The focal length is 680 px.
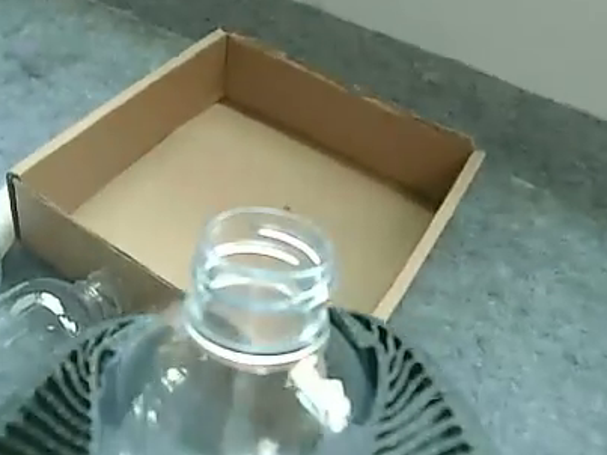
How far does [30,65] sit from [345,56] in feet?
0.642

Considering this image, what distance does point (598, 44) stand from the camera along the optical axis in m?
0.418

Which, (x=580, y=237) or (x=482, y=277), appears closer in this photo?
(x=482, y=277)

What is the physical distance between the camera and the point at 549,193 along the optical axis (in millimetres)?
383

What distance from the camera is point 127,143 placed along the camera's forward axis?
32.5 centimetres

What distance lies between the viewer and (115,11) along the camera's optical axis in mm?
431

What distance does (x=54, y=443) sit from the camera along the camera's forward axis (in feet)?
0.288

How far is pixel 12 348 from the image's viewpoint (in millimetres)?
258

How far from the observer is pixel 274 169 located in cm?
35.5

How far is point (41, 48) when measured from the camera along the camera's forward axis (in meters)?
0.391

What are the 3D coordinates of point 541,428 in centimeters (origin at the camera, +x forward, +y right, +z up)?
(27.9, 9.4, -7.9)

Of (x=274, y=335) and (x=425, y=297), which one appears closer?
(x=274, y=335)

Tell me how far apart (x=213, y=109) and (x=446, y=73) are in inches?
6.48

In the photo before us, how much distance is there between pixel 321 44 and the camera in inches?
17.65

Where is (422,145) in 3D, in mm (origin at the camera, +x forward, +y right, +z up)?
(348, 61, 42)

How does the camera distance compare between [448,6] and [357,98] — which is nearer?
[357,98]

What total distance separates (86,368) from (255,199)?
9.42 inches

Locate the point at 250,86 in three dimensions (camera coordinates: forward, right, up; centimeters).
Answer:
(37.7, -3.0, 7.9)

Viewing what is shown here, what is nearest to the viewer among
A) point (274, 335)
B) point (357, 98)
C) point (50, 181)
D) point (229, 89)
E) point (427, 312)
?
point (274, 335)

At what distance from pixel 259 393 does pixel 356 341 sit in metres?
0.017

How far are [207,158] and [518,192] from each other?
17.1 centimetres

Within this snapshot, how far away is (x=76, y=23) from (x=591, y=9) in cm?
31.3

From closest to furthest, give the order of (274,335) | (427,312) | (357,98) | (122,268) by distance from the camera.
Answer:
(274,335), (122,268), (427,312), (357,98)
